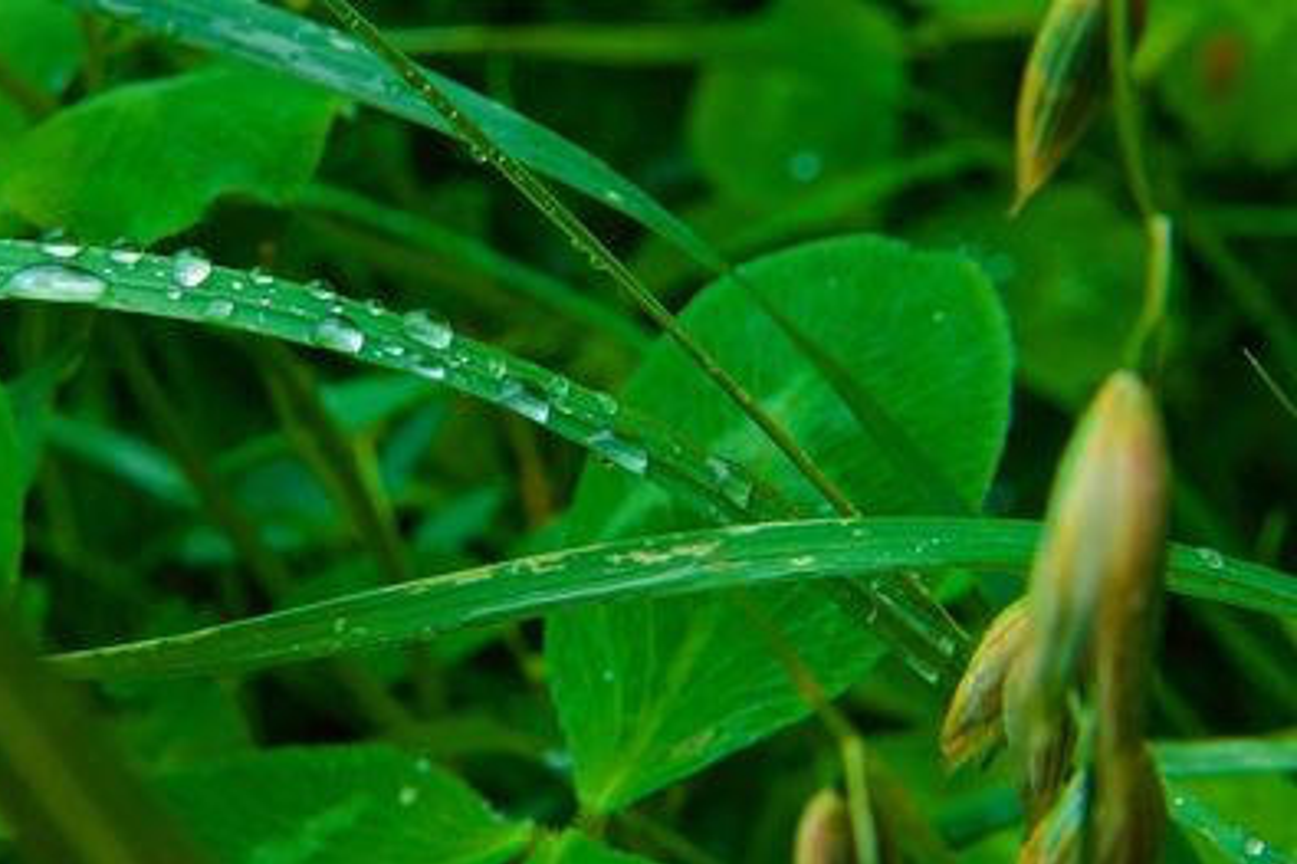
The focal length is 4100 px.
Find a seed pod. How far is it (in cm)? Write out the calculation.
Location: (1098, 569)
Endpoints: (1062, 730), (1131, 376)
Span in pixels = √((1131 − 1062)² + (730 − 376)²) = 361 px
True span ≈ 1.6 cm
Depth = focal length × true span / span in pixels = 4100 × 1.6 / 361 = 18.2 cm
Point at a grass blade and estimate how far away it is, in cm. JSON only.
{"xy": [622, 586], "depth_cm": 22.0}
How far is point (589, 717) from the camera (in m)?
0.247
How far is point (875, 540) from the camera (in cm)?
22.2
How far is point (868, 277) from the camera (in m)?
0.264
